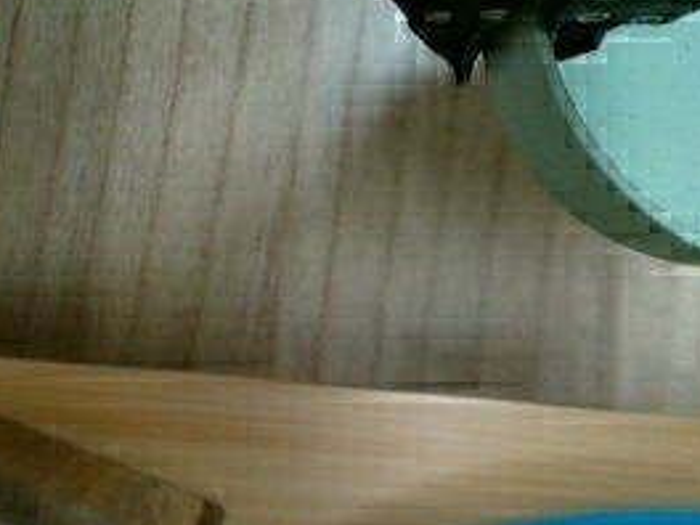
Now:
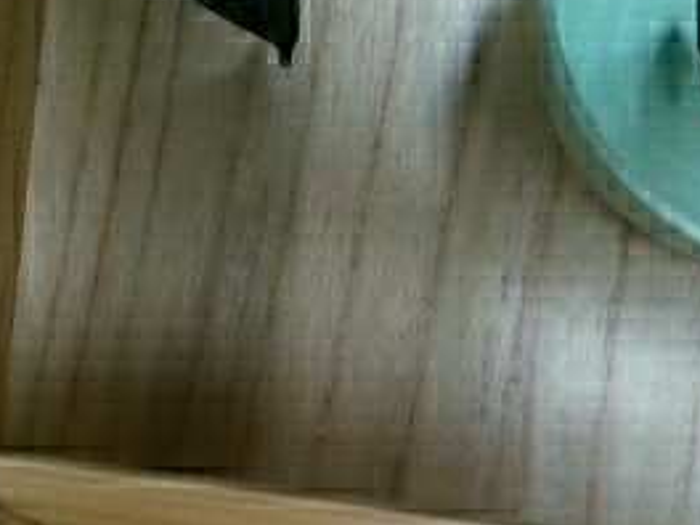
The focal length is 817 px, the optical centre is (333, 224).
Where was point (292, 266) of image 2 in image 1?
[107, 217]
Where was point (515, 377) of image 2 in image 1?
[269, 291]
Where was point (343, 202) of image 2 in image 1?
[144, 169]
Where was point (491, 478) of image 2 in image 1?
[253, 361]
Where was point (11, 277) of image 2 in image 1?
out of view
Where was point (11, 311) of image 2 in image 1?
out of view
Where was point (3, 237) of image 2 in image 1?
out of view
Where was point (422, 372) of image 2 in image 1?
[204, 290]
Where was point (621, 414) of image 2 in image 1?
[339, 313]
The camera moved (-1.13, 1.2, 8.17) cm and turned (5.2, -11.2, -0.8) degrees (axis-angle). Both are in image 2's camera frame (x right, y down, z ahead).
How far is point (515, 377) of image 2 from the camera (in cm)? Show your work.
In image 1: (269, 291)
Lens distortion: small
With the camera's turn undone = (269, 291) rotated by (-5.2, 11.2, 0.8) degrees = (428, 367)
Disparity in x = 428 - 515 = -87 px
Pixels from centre = 428 - 333 = 95 px
Depth = (focal length * move right - pixels from centre * move ahead) / disparity = (817 * (-1.13) - 95 * 8.17) / (-87) = (-923.21 - 776.15) / (-87) = -1699.36 / (-87) = 19.5 cm
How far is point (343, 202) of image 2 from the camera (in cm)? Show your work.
In image 1: (144, 169)
Lens distortion: small
With the camera's turn undone = (144, 169) rotated by (-5.2, 11.2, 0.8) degrees = (308, 242)
Disparity in y = 242 - 202 = 40 px
Pixels from centre = 242 - 224 = 18 px
Depth = (focal length * move down - pixels from centre * move ahead) / disparity = (817 * 1.2 - 18 * 8.17) / 40 = (980.4 - 147.06) / 40 = 833.34 / 40 = 20.8 cm
